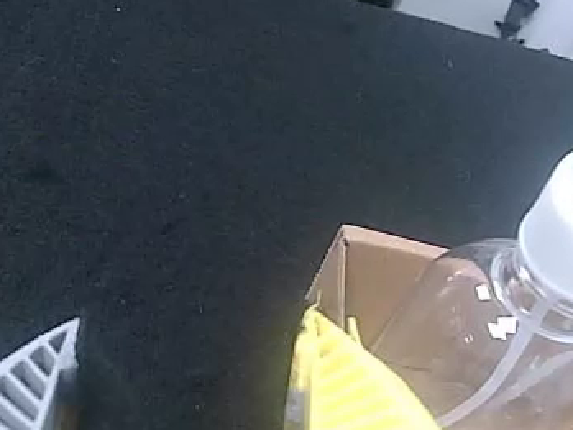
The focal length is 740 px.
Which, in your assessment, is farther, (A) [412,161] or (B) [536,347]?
(A) [412,161]

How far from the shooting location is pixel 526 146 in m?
0.370

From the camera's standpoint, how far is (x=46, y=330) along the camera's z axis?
221 mm

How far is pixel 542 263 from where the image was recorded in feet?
0.475

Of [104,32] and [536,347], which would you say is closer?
[536,347]

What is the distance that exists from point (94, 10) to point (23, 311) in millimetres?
169

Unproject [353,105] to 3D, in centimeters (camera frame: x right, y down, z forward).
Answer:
(3.0, -5.0, 34.9)

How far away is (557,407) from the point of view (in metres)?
0.173

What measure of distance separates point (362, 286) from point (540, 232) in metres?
0.087

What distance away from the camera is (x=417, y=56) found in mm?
393

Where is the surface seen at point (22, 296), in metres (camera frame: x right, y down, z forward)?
(-0.083, 0.026, 0.226)

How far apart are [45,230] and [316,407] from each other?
0.541 feet

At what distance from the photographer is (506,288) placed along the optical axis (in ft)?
0.522

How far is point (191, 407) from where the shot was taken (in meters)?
0.221

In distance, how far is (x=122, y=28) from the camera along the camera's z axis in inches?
13.12

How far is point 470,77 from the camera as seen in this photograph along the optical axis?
39.4 centimetres

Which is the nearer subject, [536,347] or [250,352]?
[536,347]

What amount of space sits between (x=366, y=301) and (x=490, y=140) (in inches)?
6.43

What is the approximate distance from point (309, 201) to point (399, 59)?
4.79 inches

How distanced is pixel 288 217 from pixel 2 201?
0.352 ft

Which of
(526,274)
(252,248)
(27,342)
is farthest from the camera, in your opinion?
(252,248)

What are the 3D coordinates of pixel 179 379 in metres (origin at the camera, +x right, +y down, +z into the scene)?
(-0.033, 0.051, 0.226)

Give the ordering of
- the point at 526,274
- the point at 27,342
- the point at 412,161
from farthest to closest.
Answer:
the point at 412,161 > the point at 27,342 > the point at 526,274
